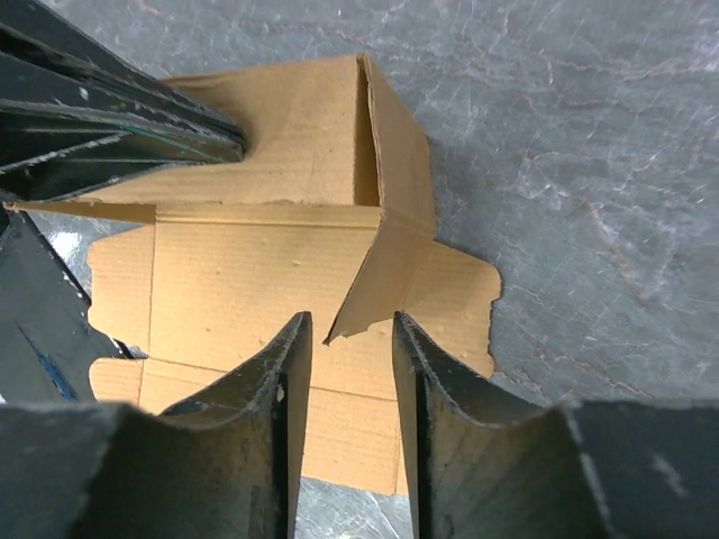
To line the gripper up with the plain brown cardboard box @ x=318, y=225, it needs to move 1.8 centimetres left.
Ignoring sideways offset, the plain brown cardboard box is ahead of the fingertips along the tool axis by 9.5 centimetres.
